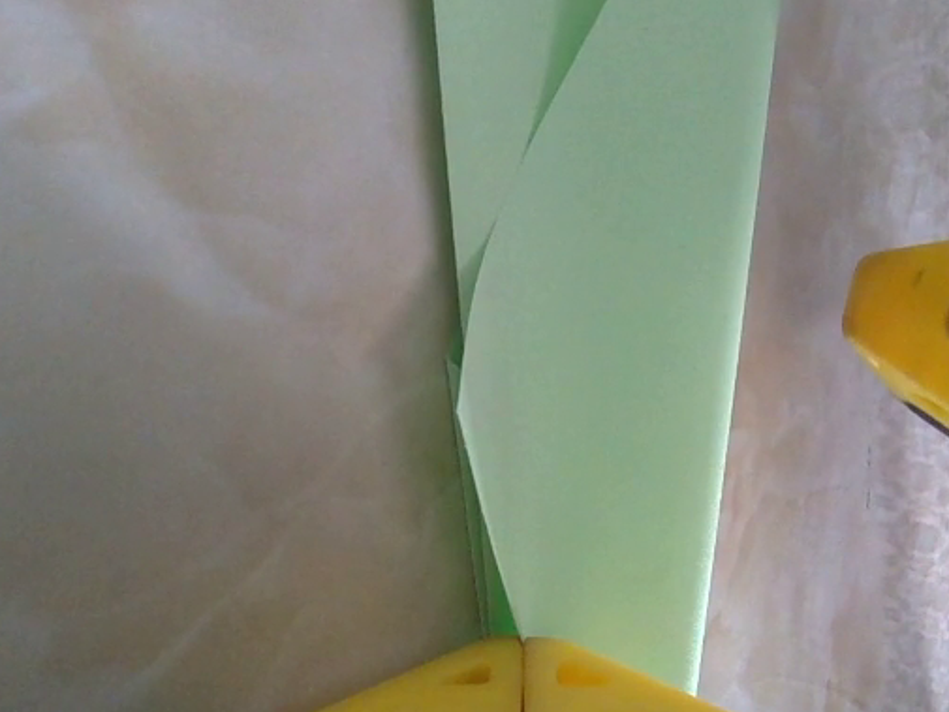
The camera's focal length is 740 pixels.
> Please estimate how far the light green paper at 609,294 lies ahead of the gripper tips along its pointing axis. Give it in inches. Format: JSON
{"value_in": 1.0}
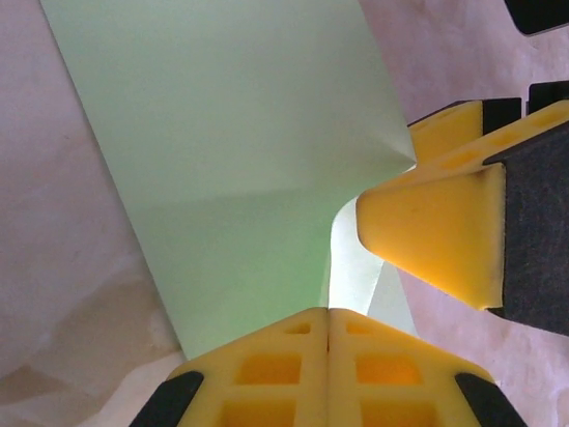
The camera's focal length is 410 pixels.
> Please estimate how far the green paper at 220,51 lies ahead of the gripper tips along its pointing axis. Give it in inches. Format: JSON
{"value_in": 3.0}
